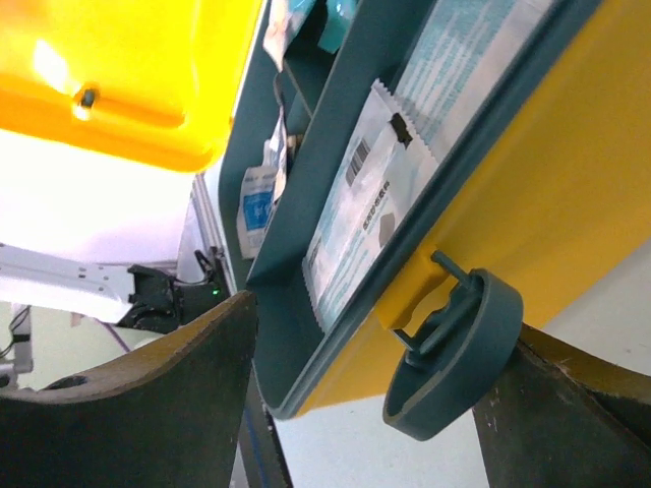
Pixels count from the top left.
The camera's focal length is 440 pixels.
[request] is the camera less than 10 centimeters away from the point at (622, 444)
Return JSON.
[reply] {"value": true}
[request] If I drew a straight line from the point at (165, 350) to the point at (586, 89), how long would it be (cm)? Return JSON.
[reply] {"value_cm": 11.2}
[request] Depth estimate for the point at (112, 223), please. Report lengths in cm. Return JSON.
[reply] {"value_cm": 92.7}
[request] does the point at (165, 350) exceed 20 centimeters in distance from the camera
Return JSON.
[reply] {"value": false}
